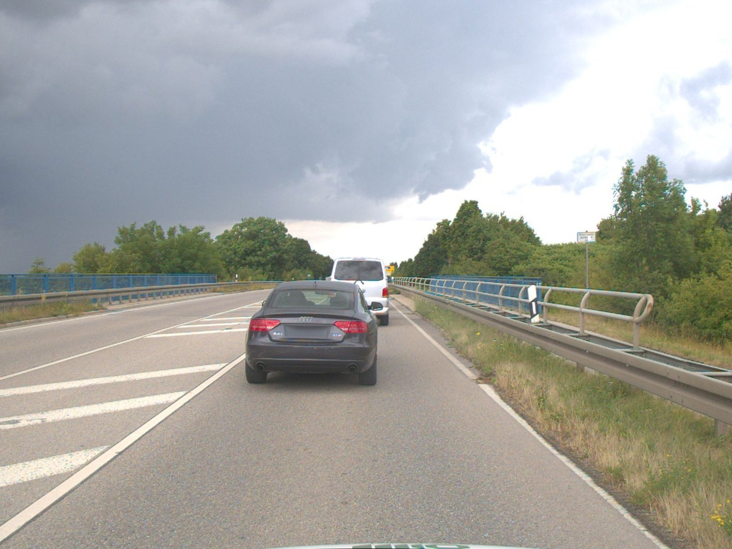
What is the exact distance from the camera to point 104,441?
267 inches

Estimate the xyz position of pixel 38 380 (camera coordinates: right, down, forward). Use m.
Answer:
(-4.59, 1.42, 10.42)

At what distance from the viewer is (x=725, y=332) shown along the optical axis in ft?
52.4

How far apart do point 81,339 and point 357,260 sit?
8.21m

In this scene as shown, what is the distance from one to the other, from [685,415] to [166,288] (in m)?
33.7

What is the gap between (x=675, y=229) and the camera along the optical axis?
819 inches

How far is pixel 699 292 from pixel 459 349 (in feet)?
21.1

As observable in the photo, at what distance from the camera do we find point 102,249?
176ft

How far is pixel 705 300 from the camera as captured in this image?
17068 millimetres

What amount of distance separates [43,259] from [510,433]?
168 feet

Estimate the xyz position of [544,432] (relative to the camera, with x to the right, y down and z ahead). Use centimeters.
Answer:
(177, 148, 730)

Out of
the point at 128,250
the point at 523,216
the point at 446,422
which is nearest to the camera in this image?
the point at 446,422

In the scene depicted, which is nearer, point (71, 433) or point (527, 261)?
point (71, 433)

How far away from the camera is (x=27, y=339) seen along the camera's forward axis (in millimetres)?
16463

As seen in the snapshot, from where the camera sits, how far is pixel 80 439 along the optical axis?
22.2 feet

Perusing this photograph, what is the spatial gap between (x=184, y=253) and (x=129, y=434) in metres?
50.1

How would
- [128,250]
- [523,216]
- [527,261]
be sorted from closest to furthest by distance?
[128,250] < [527,261] < [523,216]

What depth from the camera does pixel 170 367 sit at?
12.0 metres

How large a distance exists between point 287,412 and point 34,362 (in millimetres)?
6114

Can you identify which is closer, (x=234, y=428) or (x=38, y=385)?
(x=234, y=428)

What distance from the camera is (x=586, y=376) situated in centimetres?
899

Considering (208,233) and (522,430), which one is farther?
(208,233)

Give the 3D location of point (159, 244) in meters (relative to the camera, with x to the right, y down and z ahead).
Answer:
(-15.07, -2.06, 54.01)
